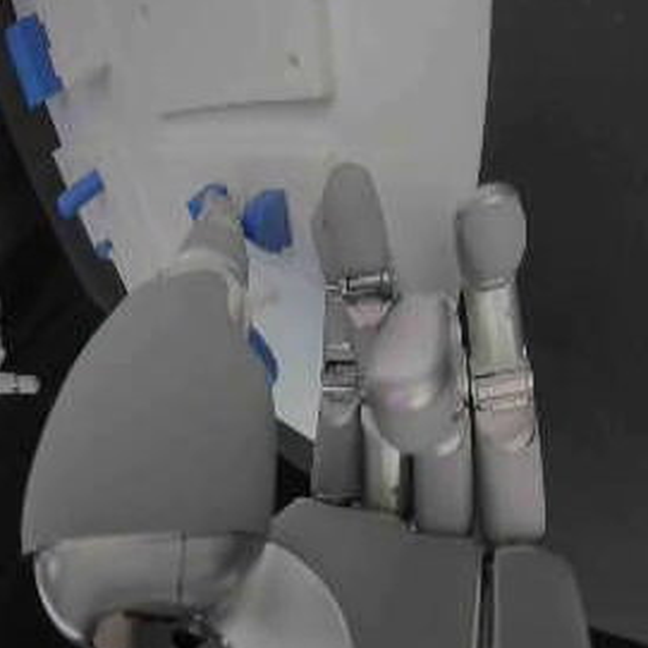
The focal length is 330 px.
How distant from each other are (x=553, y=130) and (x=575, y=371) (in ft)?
0.26

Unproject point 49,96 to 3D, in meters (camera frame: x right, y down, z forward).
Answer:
(-0.230, -0.154, 0.185)

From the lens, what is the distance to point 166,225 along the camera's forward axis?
21.2 centimetres

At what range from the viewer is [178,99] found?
12.8 cm

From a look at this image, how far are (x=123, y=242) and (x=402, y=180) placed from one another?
26.5 cm

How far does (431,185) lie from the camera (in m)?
0.10

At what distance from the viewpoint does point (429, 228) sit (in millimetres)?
110

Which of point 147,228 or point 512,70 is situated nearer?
point 512,70

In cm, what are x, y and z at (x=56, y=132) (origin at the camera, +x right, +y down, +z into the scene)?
(-30.9, -17.9, 27.2)

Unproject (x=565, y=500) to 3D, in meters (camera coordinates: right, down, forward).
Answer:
(0.145, 0.085, 0.153)

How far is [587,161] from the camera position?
0.230ft

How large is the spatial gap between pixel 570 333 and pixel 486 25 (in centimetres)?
9.0

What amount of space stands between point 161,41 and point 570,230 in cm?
17.3

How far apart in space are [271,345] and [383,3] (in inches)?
6.99

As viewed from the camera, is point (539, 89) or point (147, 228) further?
point (147, 228)

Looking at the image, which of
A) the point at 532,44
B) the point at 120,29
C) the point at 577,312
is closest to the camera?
the point at 532,44

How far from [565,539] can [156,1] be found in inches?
13.42

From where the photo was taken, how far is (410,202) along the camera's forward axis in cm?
10.8

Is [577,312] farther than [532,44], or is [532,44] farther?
[577,312]

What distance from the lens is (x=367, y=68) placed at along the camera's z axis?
8.9 centimetres

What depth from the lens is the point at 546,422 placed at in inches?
5.21

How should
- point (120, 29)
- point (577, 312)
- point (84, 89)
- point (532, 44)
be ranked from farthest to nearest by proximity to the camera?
point (84, 89)
point (120, 29)
point (577, 312)
point (532, 44)

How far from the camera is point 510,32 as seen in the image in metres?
0.06
